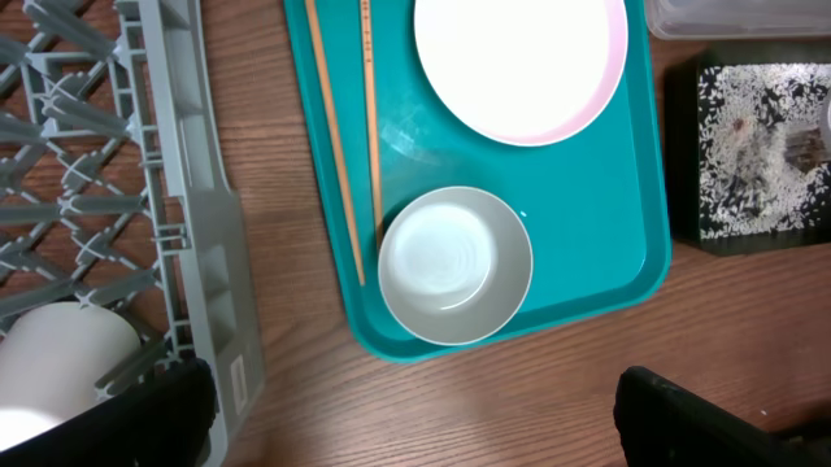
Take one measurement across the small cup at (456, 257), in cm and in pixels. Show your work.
Physical size ≈ 12.2 cm
Opposite edges: (456, 187), (456, 344)
Size in the image = 344 − 187 = 157 px
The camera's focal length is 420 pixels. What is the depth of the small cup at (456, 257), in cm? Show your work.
Distance from the camera = focal length × physical size / size in the image = 420 × 12.2 / 157 = 32.6 cm
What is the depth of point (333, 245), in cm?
33.1
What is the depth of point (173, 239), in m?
0.31
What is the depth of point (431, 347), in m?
0.36
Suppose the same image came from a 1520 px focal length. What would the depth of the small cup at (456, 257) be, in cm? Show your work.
Distance from the camera = focal length × physical size / size in the image = 1520 × 12.2 / 157 = 118.1 cm
